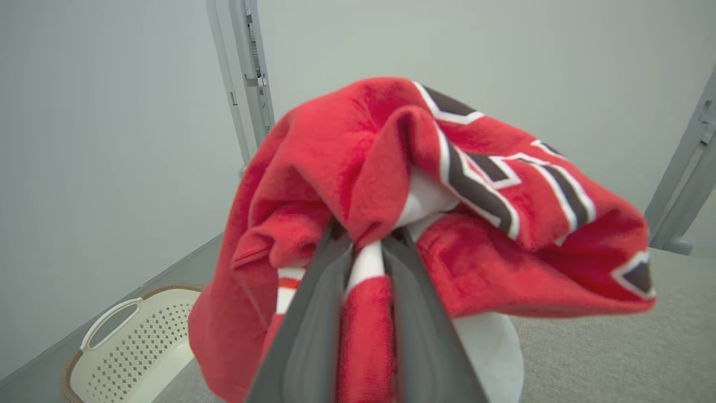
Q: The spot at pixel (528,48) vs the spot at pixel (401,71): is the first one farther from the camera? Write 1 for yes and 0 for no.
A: 0
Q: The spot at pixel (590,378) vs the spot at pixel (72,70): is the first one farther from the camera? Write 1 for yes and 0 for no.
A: 0
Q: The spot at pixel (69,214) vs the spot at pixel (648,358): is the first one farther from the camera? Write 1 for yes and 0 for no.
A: 1
